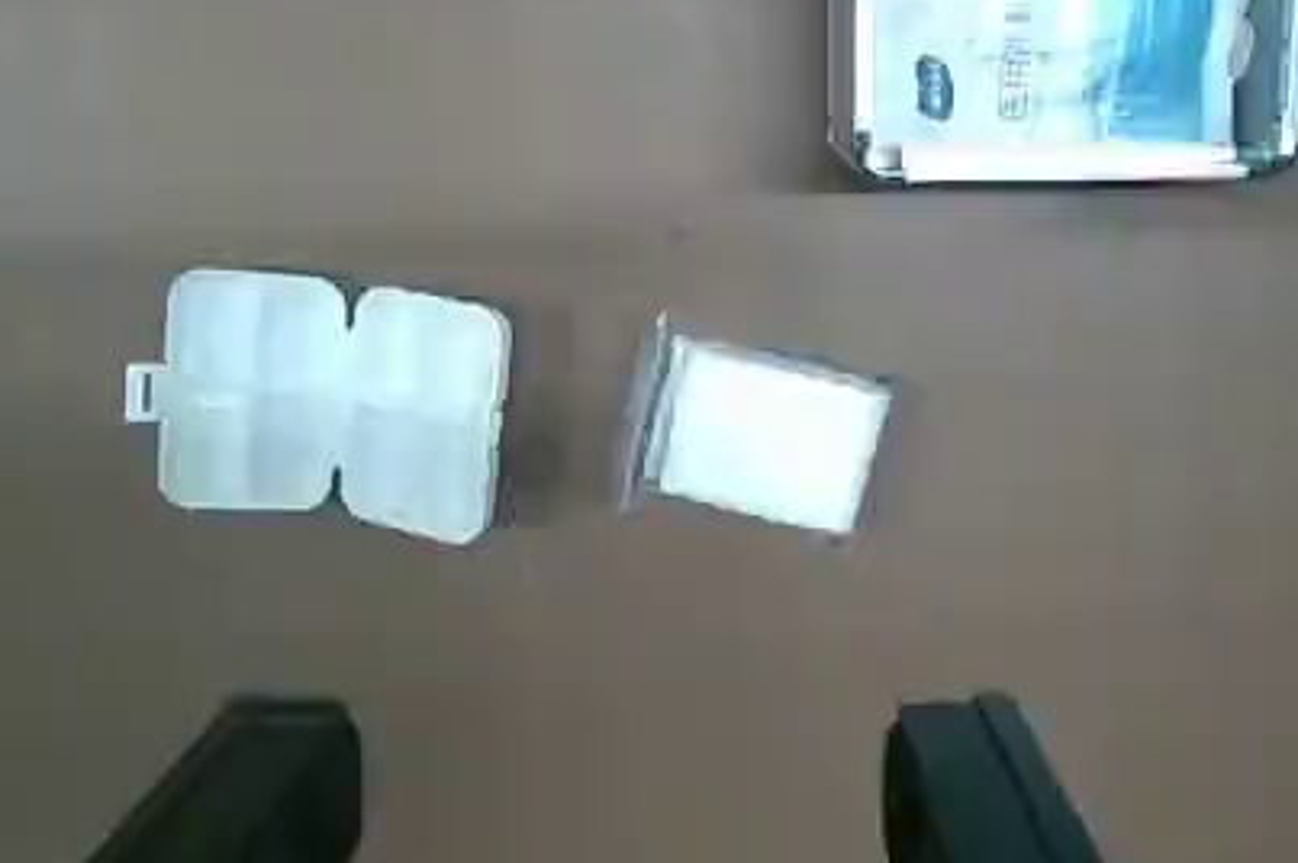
the lid at column 278, row 400, width
A rough figure will do.
10 cm
Measure longest side of the lid at column 278, row 400. A rough figure will do.
It's about 17 cm long.
From the camera, how far is the lid at column 278, row 400? A rough figure will do.
The lid at column 278, row 400 sits about 57 cm away.
